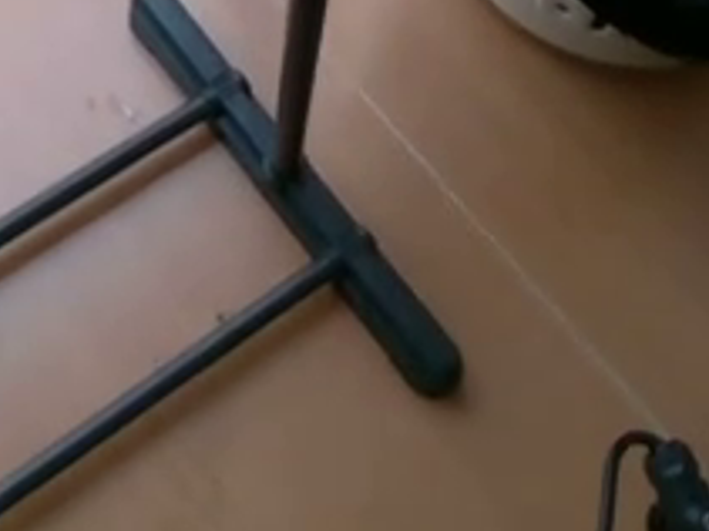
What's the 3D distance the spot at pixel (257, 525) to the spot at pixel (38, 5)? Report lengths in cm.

48.0 cm.

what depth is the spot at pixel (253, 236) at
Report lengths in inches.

34.3 in.

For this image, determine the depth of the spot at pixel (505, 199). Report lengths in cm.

89.8 cm.

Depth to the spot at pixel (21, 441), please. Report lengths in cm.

80.7 cm.

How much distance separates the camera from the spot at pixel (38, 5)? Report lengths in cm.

93.6 cm.

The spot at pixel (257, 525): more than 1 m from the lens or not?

Nope.

